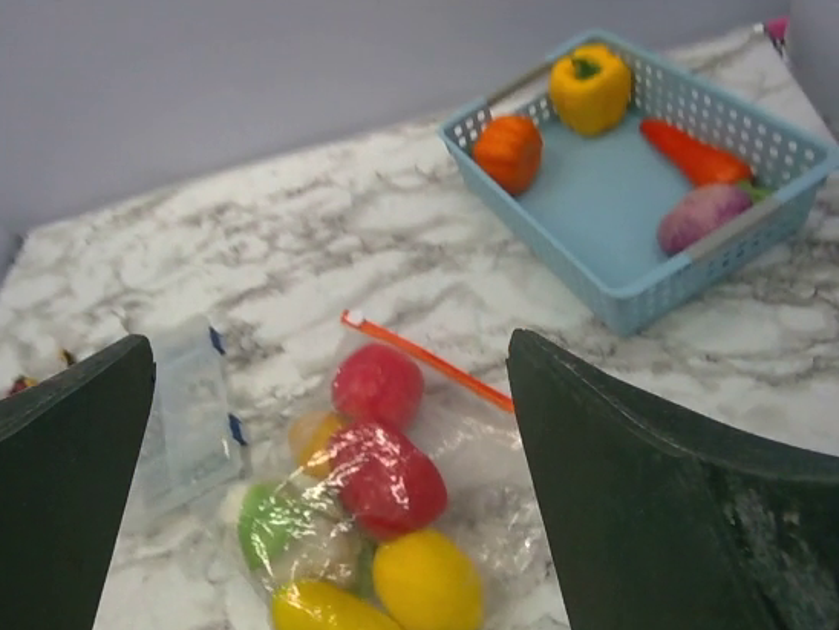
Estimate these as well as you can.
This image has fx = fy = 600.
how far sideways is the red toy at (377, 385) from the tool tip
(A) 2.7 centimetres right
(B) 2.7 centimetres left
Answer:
A
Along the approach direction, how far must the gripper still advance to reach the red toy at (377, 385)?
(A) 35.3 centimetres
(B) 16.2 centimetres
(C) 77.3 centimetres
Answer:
B
